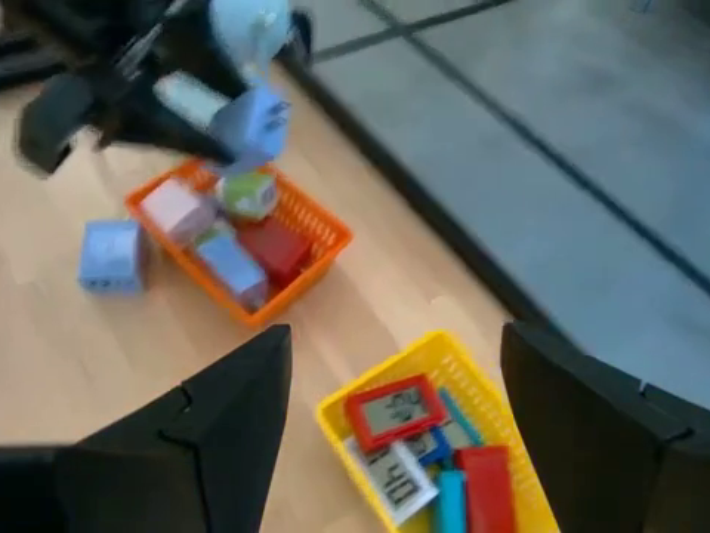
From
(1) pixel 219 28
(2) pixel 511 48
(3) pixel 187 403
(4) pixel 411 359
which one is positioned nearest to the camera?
(3) pixel 187 403

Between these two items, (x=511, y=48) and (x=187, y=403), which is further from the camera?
(x=511, y=48)

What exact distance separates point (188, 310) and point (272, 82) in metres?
0.309

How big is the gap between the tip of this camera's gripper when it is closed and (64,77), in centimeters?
23.2

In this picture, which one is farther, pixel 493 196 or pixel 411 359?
pixel 493 196

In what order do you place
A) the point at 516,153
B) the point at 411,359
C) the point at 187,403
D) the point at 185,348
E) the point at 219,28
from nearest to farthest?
the point at 187,403, the point at 411,359, the point at 185,348, the point at 219,28, the point at 516,153

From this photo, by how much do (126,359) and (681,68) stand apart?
2830 millimetres

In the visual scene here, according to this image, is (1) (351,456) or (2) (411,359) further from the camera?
(2) (411,359)

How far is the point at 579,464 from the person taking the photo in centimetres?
7.6

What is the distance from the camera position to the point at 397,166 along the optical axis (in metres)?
0.488

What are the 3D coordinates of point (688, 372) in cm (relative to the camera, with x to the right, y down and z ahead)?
(98.0, 31.0, 139.7)

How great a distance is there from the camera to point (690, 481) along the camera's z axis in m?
0.054

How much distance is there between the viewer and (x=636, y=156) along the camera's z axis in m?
1.913

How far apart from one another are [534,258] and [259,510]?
159.6 cm

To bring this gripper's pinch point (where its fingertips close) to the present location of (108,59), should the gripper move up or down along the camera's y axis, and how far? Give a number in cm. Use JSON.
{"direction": "up", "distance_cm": 13.3}

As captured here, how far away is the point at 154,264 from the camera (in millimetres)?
414

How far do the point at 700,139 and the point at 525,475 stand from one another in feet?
7.472

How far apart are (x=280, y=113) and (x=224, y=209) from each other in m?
0.120

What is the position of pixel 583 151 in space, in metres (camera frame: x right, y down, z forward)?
(0.904, -0.454, 1.886)

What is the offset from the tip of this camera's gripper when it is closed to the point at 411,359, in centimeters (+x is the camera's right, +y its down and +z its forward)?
(2.9, 4.8, 23.4)

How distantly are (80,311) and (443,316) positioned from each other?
298 mm

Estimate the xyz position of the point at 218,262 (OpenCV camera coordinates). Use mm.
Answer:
(-105, -3, 368)

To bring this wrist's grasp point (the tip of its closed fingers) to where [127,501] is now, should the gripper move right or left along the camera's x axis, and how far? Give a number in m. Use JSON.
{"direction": "left", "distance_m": 0.032}

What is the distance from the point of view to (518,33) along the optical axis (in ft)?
7.591

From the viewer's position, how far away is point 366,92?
1.919 meters

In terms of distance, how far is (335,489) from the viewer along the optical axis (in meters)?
0.334

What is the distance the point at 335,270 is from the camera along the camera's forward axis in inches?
17.05
